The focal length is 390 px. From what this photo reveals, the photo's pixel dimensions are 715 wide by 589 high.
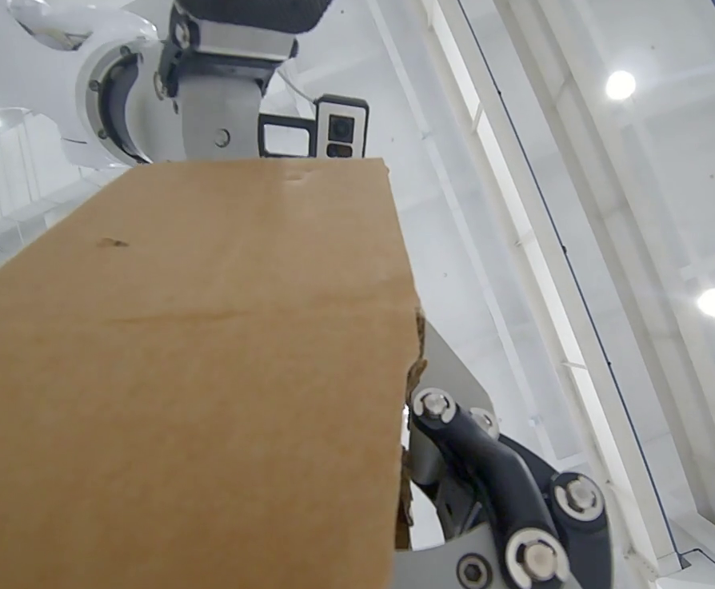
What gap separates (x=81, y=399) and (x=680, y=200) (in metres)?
5.232

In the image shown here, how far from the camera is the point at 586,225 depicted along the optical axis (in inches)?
161.11

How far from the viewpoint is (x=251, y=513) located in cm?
4.5

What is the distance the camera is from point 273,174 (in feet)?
0.359

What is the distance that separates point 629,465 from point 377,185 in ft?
15.220

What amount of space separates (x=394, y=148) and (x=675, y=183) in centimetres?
335.0

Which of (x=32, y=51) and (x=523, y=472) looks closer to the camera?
(x=523, y=472)

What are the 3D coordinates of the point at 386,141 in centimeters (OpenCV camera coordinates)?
(40.1, -208.8, 524.8)

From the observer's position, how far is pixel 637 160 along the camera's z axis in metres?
3.913

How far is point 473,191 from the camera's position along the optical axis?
4.675 metres

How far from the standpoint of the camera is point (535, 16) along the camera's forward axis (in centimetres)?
403.0

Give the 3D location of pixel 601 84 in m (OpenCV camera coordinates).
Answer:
(2.746, -2.387, 4.041)

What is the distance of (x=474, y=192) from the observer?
4673mm

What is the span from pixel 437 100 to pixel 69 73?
538.5 centimetres

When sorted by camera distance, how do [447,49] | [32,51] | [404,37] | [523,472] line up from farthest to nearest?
[404,37], [447,49], [32,51], [523,472]

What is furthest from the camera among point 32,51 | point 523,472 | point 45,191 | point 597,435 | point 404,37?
point 45,191

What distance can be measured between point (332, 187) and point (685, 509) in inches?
219.22

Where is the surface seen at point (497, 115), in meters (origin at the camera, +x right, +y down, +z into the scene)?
(1.524, -1.955, 4.057)

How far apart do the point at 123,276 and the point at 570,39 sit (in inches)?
204.72

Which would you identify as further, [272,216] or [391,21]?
[391,21]

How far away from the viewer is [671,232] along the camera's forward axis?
3.804 meters

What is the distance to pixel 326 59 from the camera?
5532 millimetres

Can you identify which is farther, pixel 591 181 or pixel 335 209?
pixel 591 181
